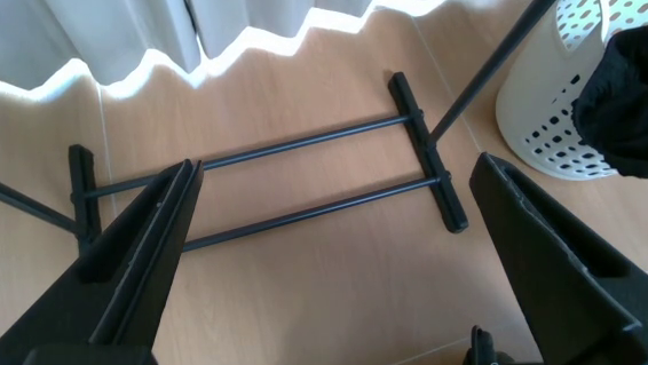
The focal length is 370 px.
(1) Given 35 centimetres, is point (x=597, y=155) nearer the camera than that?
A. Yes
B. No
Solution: B
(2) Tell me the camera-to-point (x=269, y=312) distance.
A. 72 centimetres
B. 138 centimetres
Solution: A
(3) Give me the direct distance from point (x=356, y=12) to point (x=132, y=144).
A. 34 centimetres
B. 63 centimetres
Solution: B
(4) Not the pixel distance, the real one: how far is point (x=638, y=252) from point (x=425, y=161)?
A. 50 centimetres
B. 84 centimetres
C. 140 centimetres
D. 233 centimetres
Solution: A
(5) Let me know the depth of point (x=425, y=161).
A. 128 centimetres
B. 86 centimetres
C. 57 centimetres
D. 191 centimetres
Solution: B
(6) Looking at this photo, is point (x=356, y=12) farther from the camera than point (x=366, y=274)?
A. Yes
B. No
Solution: A
